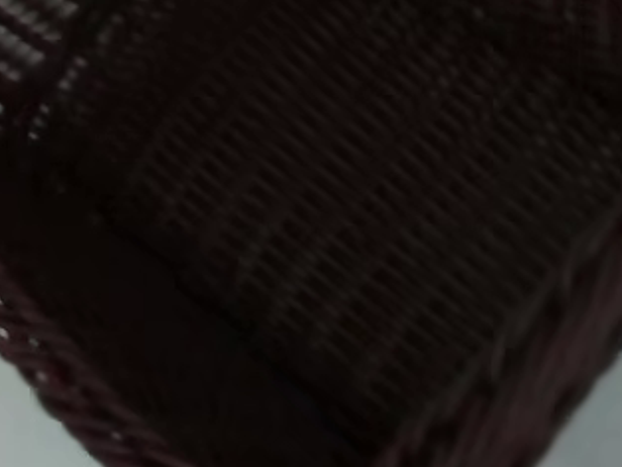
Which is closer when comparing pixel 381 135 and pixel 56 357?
pixel 56 357

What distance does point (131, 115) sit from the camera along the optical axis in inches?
17.01

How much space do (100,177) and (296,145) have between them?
76 mm

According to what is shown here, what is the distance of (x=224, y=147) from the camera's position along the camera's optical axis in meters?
0.407

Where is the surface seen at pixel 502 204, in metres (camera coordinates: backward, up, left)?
(-0.357, 0.009, -0.057)

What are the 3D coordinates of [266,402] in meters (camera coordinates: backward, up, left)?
(-0.330, -0.046, 0.012)

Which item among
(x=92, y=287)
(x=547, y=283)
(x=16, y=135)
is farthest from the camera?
(x=16, y=135)

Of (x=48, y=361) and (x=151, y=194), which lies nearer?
(x=48, y=361)

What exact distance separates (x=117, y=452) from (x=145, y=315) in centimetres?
7.6

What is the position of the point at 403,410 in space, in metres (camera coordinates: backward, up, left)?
(-0.341, -0.050, -0.026)

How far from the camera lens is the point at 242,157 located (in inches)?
15.84

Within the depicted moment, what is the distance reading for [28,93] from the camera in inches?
17.63

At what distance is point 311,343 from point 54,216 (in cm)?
9.4

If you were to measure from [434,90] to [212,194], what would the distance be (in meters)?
0.082

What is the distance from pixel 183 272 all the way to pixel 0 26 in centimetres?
12.1

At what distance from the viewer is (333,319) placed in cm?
36.2

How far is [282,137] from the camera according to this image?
0.398m

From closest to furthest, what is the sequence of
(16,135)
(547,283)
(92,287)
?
(547,283), (92,287), (16,135)

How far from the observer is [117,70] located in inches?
17.51

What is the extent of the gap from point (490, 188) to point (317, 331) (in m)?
0.068

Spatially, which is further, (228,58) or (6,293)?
(228,58)

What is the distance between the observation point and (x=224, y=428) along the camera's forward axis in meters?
0.294

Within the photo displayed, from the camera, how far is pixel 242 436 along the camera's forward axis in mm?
295
